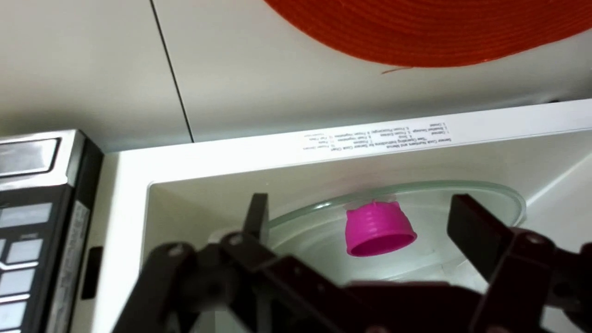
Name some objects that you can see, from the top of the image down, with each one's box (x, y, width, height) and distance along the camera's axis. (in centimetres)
- red round placemat: [265, 0, 327, 67]; 23.9 cm
- white microwave: [71, 99, 521, 234]; 24.7 cm
- glass turntable plate: [267, 181, 259, 109]; 34.6 cm
- pink silicone cup: [345, 202, 72, 55]; 27.0 cm

